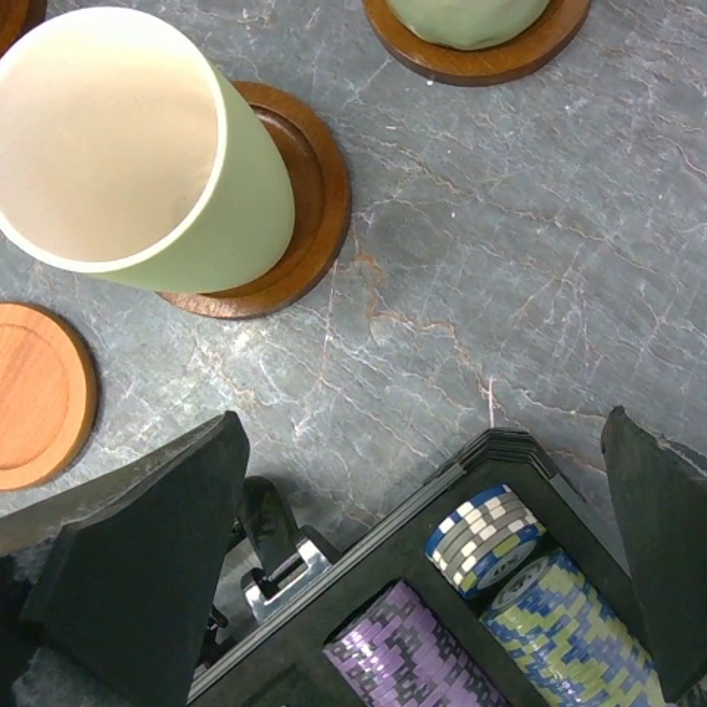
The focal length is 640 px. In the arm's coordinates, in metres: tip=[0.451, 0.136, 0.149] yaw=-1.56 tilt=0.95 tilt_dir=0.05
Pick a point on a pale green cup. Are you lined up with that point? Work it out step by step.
Pale green cup: pixel (114, 146)
Going straight down, the gripper lands at: (446, 413)
Gap right in the picture ≈ -0.123 m
Gap up in the picture ≈ 0.102 m
Picture right, in the arm's axes = (cos(yaw), sin(yaw)) = (cos(-1.56), sin(-1.56)) = (0.011, -1.000)
Picture up, in the arm's axes = (-sin(yaw), cos(yaw)) = (1.000, 0.011)
Move = gap right × picture right + gap up × picture up = -0.123 × (0.011, -1.000) + 0.102 × (1.000, 0.011) = (0.101, 0.124) m
Target = tip + move = (0.451, 0.136) + (0.101, 0.124) = (0.552, 0.260) m
Length of the move = √(0.101² + 0.124²) = 0.160 m
Lined up (within 0.02 m)? 0.160 ≥ 0.02, so no
